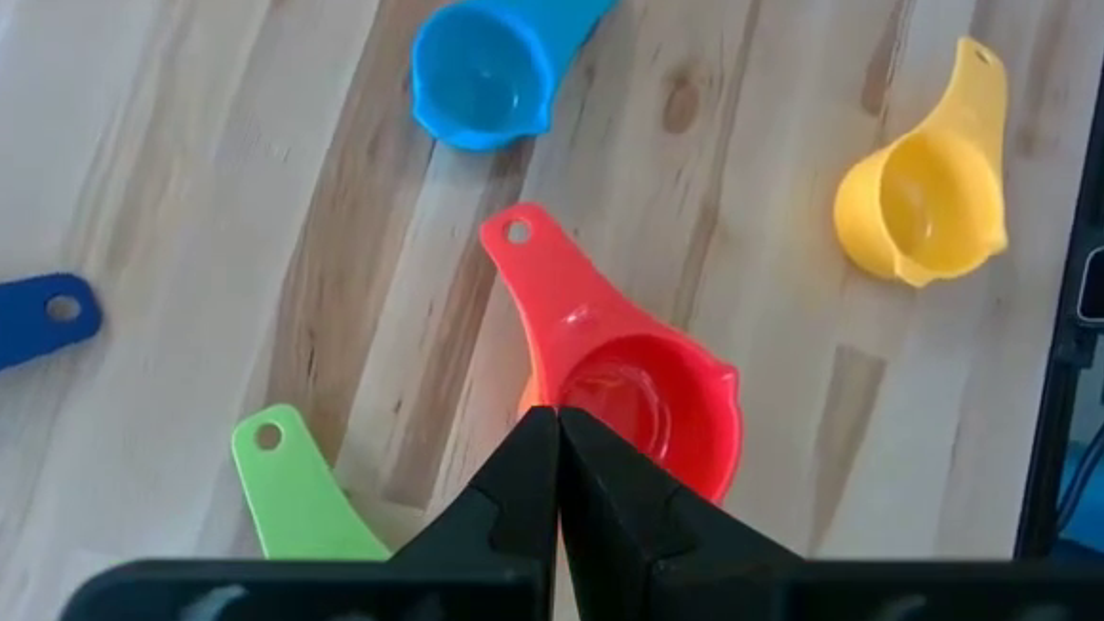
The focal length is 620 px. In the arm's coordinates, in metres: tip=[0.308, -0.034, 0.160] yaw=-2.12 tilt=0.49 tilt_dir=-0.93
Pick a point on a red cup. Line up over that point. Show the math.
Red cup: at (644, 391)
Going straight down, the gripper lands at: (456, 413)
Error right in the picture ≈ 0.081 m
Error up in the picture ≈ 0.009 m
Picture right, in the arm's axes = (cos(yaw), sin(yaw)) = (cos(-2.12), sin(-2.12)) = (-0.522, -0.853)
Picture up, in the arm's axes = (-sin(yaw), cos(yaw)) = (0.853, -0.522)
Move = error right · picture right + error up · picture up = 0.081 · (-0.522, -0.853) + 0.009 · (0.853, -0.522) = (-0.035, -0.074) m
New position = tip + move = (0.308, -0.034) + (-0.035, -0.074) = (0.273, -0.108) m
Length of the move = √((-0.035)² + (-0.074)²) = 0.082 m
Lined up before moving (within 0.02 m)? 0.082 ≥ 0.02, so no
